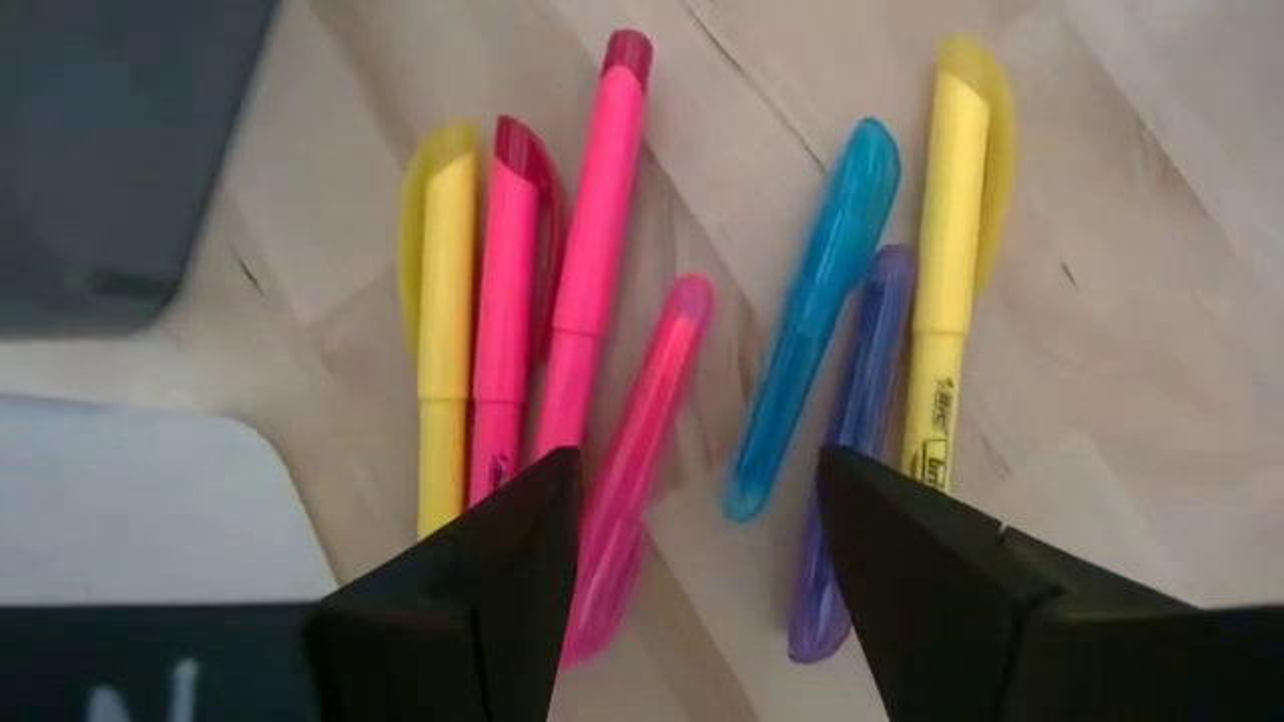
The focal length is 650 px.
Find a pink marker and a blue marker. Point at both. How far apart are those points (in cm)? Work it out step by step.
Pink marker: pixel (594, 243), depth ≈ 13.5 cm
Blue marker: pixel (845, 233), depth ≈ 13.6 cm
Offset in the image plane ≈ 5.3 cm
Depth offset = 13.6 - 13.5 = 0.1 cm
Total distance = √(offset in the image plane² + depth offset²) = √(5.3² + 0.1²) = 5.3 cm
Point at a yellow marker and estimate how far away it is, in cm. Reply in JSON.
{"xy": [974, 133], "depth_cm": 13.3}
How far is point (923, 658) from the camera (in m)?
0.07
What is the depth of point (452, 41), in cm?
15.5
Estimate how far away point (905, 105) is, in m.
0.14
